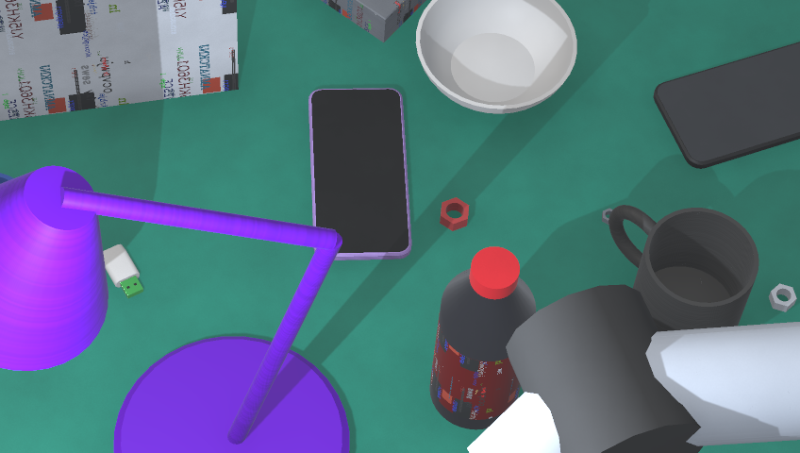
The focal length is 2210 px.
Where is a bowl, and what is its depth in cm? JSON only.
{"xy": [496, 51], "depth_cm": 163.5}
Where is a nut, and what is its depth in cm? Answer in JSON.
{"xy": [457, 207], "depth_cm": 156.2}
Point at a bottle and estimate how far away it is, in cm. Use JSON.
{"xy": [479, 340], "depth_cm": 137.8}
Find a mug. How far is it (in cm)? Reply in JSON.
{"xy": [690, 266], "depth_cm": 154.6}
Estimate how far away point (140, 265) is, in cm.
153.0
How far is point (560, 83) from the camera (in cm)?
158.4
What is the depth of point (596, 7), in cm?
166.6
